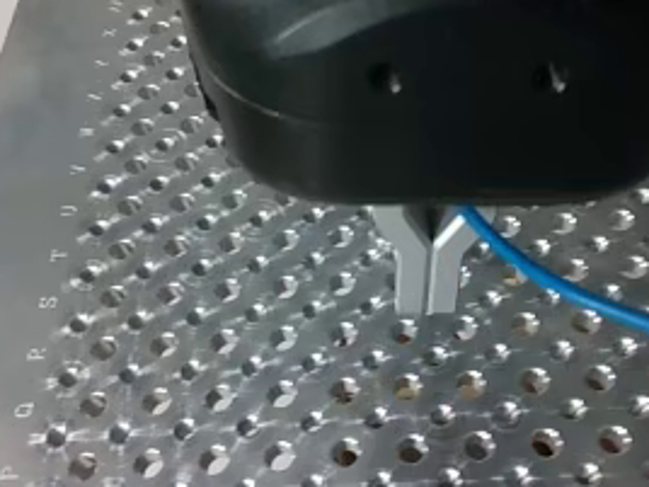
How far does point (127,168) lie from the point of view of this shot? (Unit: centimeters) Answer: Point (127,168) has a depth from the camera of 29.7cm.
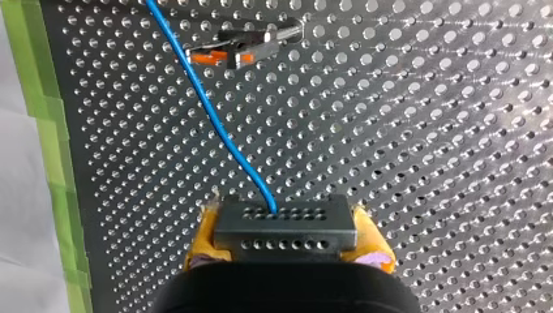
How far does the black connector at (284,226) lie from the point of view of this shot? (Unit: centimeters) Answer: The black connector at (284,226) has a depth from the camera of 11.4cm.
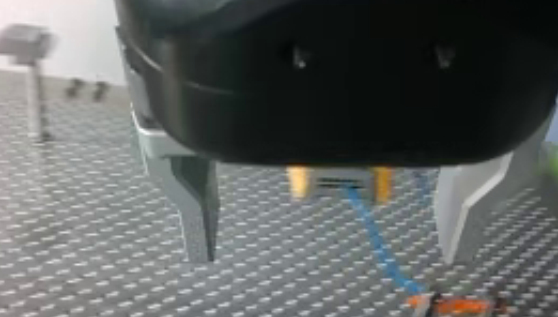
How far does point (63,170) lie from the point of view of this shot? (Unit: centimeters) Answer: Point (63,170) has a depth from the camera of 60.7cm.
